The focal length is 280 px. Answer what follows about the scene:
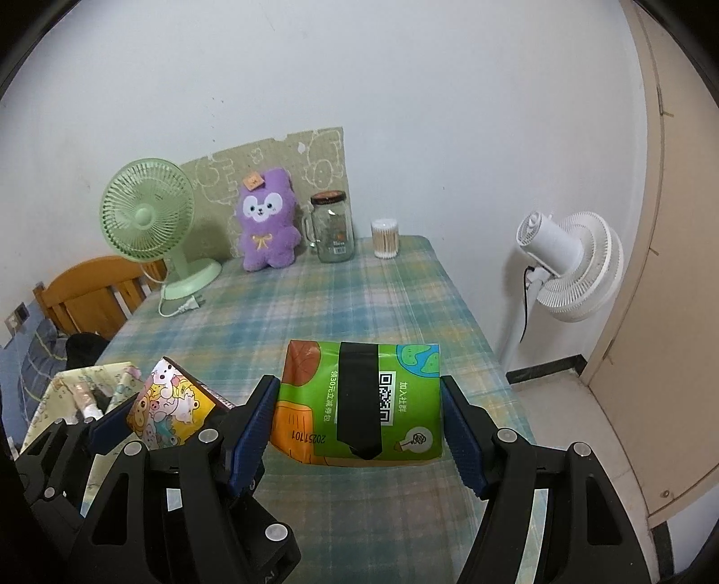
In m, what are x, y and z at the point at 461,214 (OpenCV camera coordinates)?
(0.265, -0.242, 0.639)

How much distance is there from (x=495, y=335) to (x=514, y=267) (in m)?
0.266

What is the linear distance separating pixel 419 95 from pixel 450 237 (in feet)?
1.216

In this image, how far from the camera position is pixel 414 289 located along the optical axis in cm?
46.0

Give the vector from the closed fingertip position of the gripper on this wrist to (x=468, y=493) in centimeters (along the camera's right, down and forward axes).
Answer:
(9.6, 12.5, 6.1)

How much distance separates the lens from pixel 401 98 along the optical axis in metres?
0.474

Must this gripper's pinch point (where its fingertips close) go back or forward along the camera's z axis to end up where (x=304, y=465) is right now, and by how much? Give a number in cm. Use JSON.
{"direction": "forward", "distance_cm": 10.3}

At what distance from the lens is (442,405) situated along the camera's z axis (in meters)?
0.101

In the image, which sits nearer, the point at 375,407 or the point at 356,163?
the point at 375,407

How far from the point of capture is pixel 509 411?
0.250 m

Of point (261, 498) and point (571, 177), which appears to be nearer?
point (261, 498)

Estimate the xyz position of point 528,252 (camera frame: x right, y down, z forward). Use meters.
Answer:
(0.390, -0.129, 0.536)

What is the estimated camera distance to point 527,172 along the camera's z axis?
1.853ft

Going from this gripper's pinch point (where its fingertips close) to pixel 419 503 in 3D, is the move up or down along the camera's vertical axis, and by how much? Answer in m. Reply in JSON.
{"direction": "down", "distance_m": 0.130}

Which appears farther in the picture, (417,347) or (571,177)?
(571,177)

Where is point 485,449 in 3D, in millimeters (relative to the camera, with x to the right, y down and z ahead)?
(37, 41, 67)

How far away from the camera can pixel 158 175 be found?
1.228 ft

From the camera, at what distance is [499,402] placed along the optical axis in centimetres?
26.1

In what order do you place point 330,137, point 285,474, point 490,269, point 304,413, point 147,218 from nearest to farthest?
point 304,413, point 285,474, point 147,218, point 330,137, point 490,269

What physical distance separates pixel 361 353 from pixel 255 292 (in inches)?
17.41

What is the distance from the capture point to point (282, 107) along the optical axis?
1.560 ft

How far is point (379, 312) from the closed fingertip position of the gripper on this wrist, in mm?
293

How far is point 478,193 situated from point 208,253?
724 millimetres

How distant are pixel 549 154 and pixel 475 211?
298mm

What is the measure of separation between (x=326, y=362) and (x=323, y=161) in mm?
568

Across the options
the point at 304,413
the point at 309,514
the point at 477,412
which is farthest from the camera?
the point at 309,514

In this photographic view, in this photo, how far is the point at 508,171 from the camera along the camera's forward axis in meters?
0.567
